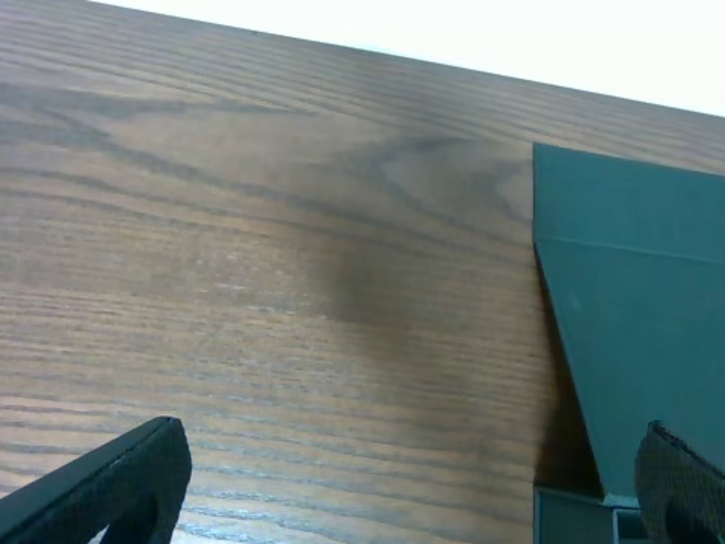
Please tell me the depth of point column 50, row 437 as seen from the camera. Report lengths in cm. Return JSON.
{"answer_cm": 27.8}
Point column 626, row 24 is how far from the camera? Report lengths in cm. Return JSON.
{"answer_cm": 33.3}
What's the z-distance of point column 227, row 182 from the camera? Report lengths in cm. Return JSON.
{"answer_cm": 33.3}
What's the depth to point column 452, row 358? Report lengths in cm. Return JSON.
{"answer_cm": 30.9}
